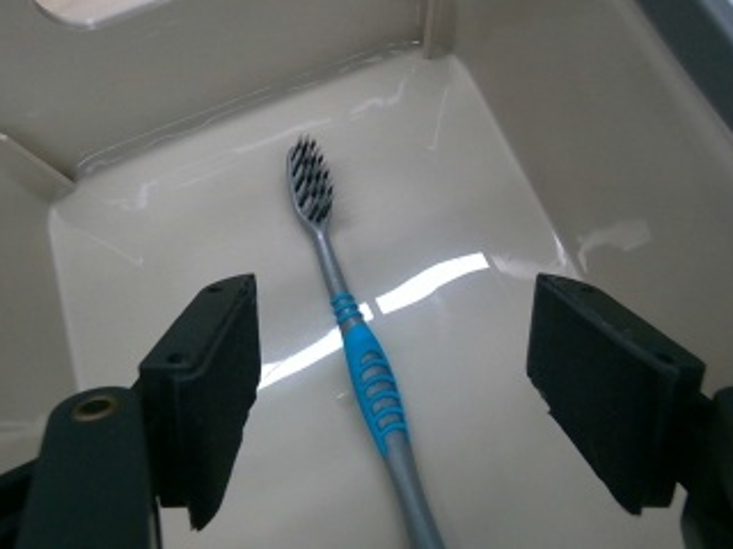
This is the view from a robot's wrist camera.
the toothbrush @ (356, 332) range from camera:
153 millimeters
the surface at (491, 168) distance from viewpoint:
179 millimeters
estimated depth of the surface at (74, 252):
182 millimeters
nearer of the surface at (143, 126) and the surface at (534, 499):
the surface at (534, 499)
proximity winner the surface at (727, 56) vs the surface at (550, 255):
the surface at (727, 56)
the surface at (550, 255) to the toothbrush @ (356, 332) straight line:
71 millimeters
